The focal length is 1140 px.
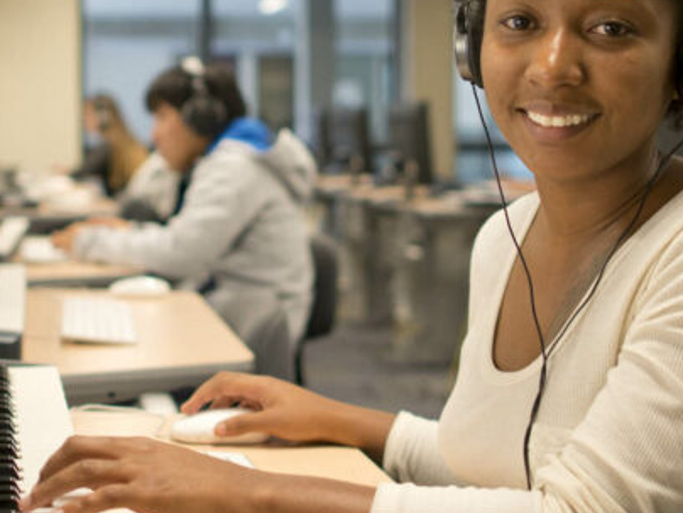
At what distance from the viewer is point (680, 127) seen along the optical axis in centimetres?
126

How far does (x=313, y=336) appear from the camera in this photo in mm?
3502

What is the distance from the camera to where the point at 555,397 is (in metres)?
1.14

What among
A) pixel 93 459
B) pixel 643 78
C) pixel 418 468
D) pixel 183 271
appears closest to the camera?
pixel 93 459

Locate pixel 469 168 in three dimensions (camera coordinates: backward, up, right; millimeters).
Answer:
(-9225, 713, 1018)

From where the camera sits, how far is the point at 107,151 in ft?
21.9

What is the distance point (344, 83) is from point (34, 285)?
620cm

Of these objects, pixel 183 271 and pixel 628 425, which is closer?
pixel 628 425

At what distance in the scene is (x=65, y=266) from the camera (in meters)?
3.28

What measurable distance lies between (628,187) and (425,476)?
1.30 ft

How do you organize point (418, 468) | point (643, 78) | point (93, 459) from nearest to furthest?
point (93, 459)
point (643, 78)
point (418, 468)

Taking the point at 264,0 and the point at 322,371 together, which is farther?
the point at 264,0

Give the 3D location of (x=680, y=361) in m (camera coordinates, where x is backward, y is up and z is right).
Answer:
(-0.96, -0.08, 0.28)

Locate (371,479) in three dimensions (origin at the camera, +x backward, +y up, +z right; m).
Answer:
(-1.25, -0.24, 0.03)

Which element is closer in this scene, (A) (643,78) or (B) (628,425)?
(B) (628,425)

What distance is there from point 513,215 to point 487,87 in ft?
0.83

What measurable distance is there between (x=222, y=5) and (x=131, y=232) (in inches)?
208

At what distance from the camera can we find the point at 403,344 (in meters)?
5.70

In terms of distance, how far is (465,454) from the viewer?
1.23 m

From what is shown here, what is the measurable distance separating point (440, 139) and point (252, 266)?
5.42m

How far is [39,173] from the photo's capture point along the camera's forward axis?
7416mm

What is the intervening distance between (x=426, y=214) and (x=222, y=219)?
205cm

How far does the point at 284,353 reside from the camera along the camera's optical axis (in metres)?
2.18
